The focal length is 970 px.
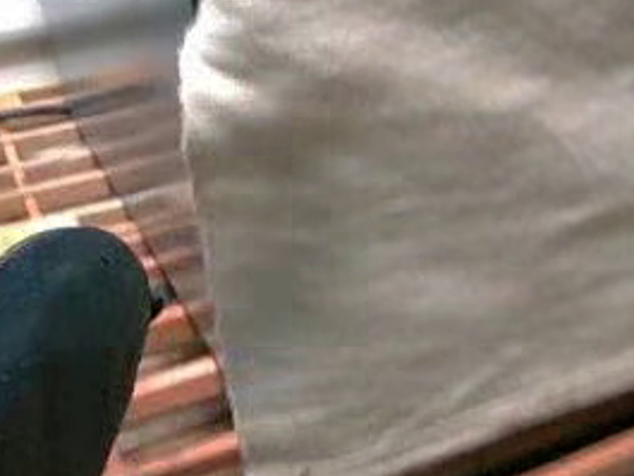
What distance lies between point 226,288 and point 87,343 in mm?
188

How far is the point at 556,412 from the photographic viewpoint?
13.16 inches

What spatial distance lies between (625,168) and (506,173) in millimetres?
44

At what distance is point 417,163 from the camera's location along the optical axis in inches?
10.62

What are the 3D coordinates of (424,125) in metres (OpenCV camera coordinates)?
(0.030, -0.031, 0.265)

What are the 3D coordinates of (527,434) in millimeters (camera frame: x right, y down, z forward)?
(76, 71, 349)

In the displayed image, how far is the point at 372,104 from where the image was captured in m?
0.256

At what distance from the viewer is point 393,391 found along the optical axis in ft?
0.997

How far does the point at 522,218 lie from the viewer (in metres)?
0.291

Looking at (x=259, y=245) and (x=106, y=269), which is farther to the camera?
(x=259, y=245)

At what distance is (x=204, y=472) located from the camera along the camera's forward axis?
36.5 cm

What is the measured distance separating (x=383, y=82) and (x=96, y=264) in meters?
0.170

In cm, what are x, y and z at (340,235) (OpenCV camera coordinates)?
(0.7, -0.1, 27.4)

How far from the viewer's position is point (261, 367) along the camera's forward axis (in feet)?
0.949

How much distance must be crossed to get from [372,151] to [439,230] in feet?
0.117

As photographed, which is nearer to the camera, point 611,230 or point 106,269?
point 106,269

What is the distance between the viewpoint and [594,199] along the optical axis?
0.977ft

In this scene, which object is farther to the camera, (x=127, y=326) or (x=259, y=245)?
(x=259, y=245)

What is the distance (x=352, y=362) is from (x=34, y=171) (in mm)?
355

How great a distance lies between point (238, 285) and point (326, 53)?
0.236ft

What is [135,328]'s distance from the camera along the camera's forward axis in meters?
0.102
